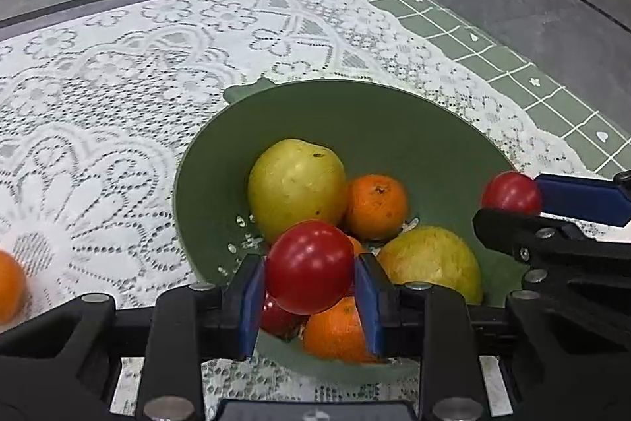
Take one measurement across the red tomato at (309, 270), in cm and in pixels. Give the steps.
True size ≈ 3.0 cm
Opposite edges: (309, 220), (309, 314)
Apparent size = 314 − 220 = 94 px
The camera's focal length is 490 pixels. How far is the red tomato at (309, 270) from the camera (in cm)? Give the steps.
Depth = focal length × true size / apparent size = 490 × 3.0 / 94 = 15.6 cm
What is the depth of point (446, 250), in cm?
25.6
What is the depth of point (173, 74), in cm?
44.8
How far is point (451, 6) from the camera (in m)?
1.626
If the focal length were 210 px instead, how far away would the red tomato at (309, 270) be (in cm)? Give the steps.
Depth = focal length × true size / apparent size = 210 × 3.0 / 94 = 6.7 cm
